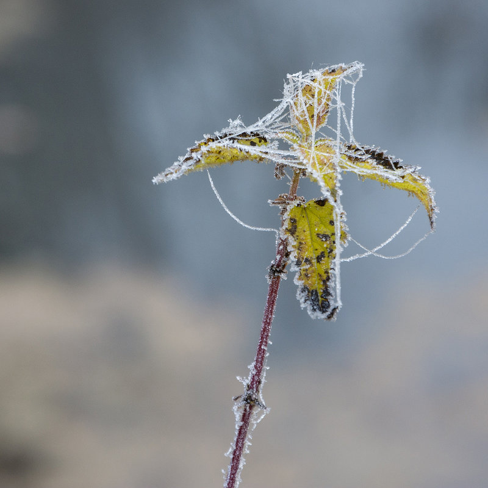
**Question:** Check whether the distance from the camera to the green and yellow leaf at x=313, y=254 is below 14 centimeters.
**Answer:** No.

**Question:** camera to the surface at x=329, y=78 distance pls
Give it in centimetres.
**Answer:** 22.3 centimeters.

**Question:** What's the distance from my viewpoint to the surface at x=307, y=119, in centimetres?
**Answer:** 22.8 centimeters.

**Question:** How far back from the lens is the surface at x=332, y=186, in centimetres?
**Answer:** 19.8 centimeters.

